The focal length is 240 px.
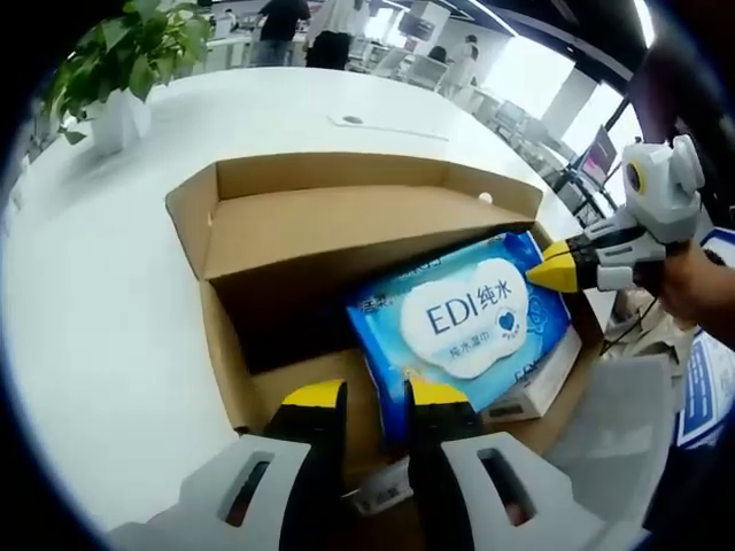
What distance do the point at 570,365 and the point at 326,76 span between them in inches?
37.47

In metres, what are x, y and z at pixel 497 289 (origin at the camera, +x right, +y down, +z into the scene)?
(0.090, 0.012, 0.165)

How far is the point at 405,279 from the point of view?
0.156 metres

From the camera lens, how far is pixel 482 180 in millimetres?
273

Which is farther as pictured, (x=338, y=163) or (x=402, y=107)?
(x=402, y=107)

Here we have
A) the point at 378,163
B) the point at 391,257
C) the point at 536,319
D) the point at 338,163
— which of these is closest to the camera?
the point at 391,257

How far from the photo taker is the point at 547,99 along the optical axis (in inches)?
109.74

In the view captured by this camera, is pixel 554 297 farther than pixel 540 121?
No

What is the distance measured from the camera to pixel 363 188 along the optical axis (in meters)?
0.250

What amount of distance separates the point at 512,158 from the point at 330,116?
0.623 m

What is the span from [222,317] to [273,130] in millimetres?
358

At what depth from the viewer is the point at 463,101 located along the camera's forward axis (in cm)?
303.2

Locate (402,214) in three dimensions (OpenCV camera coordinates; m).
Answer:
(0.019, -0.044, 0.176)

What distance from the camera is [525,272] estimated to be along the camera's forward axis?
17.9cm

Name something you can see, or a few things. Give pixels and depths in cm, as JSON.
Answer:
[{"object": "white carton", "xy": [540, 385], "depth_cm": 13.8}, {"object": "white label marked EDI", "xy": [465, 316], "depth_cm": 15.0}]

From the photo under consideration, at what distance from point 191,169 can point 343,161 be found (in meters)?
0.211

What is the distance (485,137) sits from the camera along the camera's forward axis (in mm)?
693

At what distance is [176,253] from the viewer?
0.560 feet
